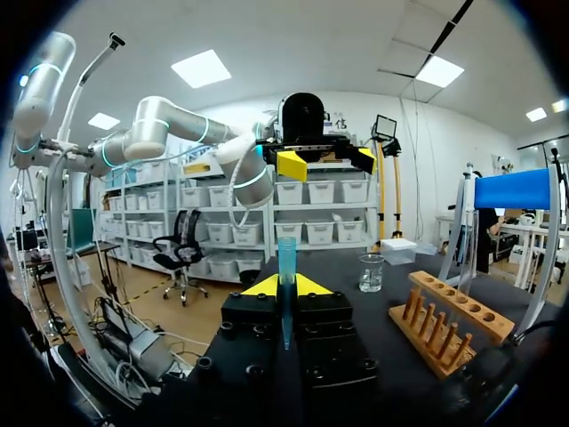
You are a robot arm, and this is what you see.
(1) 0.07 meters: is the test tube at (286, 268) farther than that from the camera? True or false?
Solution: true
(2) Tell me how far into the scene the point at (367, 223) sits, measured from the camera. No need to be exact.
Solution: 2.2 meters
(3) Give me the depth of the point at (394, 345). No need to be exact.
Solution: 0.2 meters
